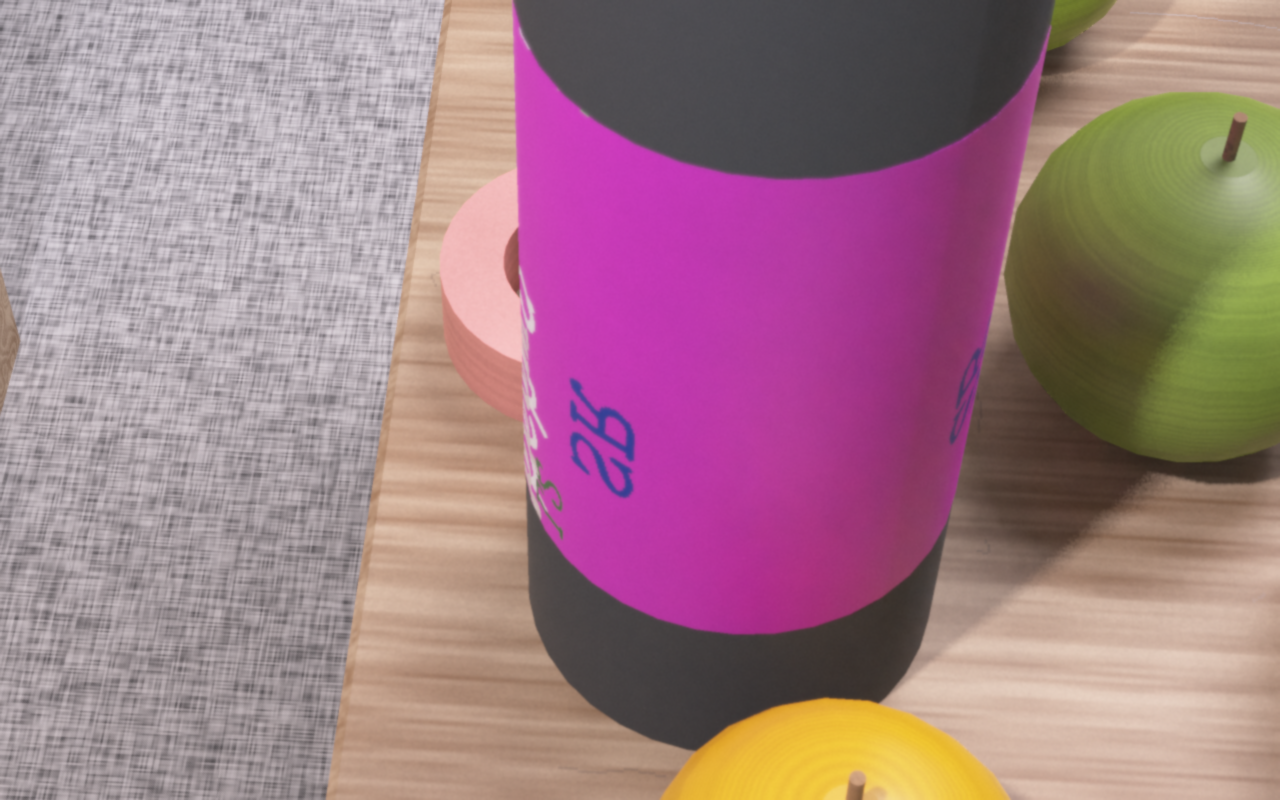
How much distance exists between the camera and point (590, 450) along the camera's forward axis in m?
0.391

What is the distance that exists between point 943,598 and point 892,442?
0.092 meters

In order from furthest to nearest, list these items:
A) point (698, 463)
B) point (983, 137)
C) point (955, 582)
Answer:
1. point (955, 582)
2. point (698, 463)
3. point (983, 137)

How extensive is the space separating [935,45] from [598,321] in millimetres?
75

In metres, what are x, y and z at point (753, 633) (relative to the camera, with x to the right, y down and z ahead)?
(0.019, 0.039, 0.414)

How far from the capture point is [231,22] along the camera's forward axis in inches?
59.17

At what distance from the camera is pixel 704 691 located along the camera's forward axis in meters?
0.429

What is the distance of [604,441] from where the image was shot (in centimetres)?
38.6

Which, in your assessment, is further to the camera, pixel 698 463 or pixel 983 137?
pixel 698 463

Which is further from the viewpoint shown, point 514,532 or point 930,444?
point 514,532

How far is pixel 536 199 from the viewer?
36.2 centimetres

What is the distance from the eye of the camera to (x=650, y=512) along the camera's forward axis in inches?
15.47

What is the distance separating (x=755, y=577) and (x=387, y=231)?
102.1 centimetres

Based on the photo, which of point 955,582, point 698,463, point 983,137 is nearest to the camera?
point 983,137

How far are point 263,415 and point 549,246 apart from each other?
3.190 feet

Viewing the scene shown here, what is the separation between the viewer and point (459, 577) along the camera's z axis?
0.467m

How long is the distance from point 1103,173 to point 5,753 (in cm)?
85.9

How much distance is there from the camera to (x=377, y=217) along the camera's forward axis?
1408mm

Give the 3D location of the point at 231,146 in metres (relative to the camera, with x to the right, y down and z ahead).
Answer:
(-0.237, -0.147, 1.439)

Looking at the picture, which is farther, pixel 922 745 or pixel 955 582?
pixel 955 582

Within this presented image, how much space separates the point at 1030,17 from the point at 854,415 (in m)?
0.072

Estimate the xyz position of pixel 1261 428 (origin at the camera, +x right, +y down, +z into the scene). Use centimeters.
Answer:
(11.4, 0.5, 45.5)

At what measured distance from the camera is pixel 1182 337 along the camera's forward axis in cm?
44.2
